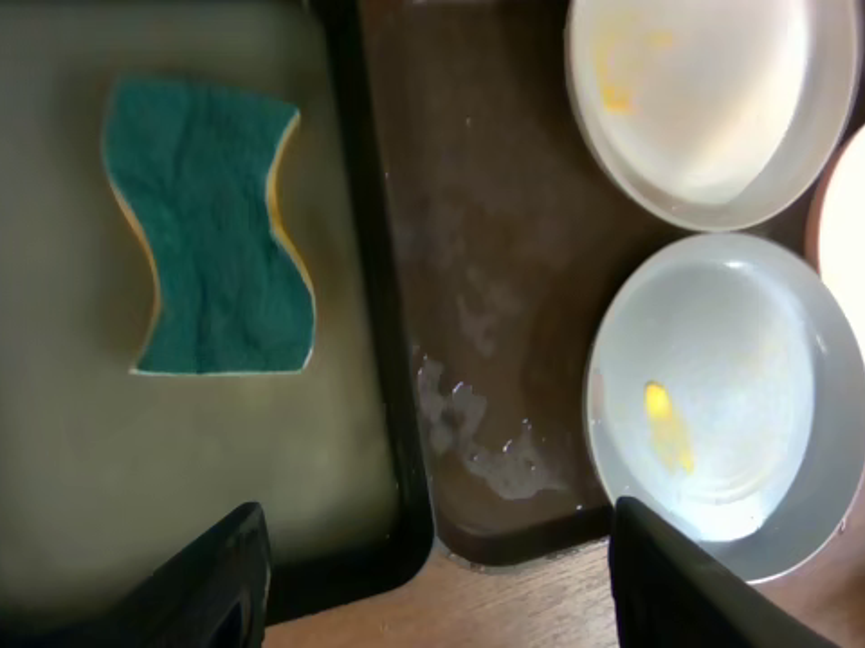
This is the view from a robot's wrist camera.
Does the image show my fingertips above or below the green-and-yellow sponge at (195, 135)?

Below.

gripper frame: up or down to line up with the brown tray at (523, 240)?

Down.

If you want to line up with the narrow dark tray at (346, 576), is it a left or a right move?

Left.

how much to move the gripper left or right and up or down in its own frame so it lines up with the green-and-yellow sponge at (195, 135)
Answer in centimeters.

Left: 9.6 centimeters; up: 3.9 centimeters.

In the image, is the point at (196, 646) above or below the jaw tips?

Below.

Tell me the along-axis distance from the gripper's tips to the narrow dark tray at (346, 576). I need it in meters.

0.115 meters.

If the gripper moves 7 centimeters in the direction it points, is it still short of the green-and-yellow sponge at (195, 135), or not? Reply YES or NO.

YES.

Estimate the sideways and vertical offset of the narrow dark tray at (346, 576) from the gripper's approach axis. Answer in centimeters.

Left: 4.3 centimeters; down: 14.5 centimeters.

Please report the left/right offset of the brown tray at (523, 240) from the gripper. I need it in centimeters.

Right: 4.2 centimeters.

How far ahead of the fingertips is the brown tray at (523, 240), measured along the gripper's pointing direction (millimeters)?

220 millimeters.

